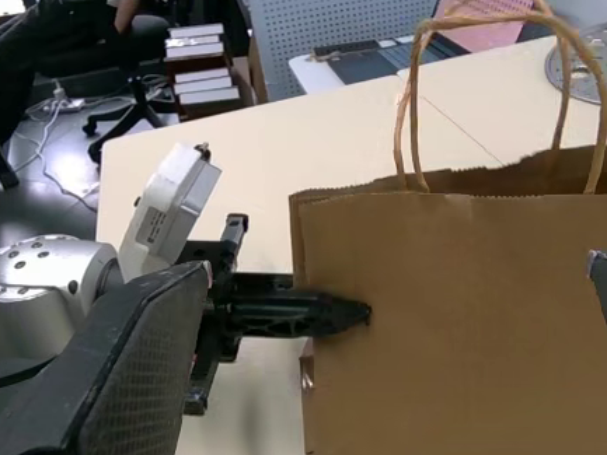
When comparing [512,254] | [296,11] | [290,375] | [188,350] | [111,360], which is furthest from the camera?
[296,11]

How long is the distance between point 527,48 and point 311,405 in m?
0.627

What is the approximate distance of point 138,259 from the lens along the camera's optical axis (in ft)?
0.935

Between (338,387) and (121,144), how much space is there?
47.8 centimetres

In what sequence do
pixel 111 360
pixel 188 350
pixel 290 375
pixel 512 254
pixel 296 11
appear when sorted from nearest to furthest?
1. pixel 111 360
2. pixel 188 350
3. pixel 512 254
4. pixel 290 375
5. pixel 296 11

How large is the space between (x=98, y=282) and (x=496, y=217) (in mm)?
197

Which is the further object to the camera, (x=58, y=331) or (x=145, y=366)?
(x=58, y=331)

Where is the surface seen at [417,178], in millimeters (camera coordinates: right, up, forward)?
(55, 23, 261)

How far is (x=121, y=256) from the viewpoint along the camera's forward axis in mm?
289

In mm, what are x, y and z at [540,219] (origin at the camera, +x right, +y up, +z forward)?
(100, 3, 226)

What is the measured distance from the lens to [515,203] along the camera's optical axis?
0.743ft

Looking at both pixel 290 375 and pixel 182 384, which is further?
pixel 290 375

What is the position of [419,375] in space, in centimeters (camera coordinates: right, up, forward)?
(5.8, -7.4, 27.2)

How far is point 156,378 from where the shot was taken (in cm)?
7.9

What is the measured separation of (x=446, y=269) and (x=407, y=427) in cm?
9.5

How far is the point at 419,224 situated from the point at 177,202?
0.382ft

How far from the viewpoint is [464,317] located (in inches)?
9.96

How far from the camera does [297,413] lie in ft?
1.091

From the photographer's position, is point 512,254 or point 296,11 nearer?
point 512,254

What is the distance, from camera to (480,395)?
0.883 ft

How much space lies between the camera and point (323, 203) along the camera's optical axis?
0.821 feet

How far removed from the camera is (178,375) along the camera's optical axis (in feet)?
0.292
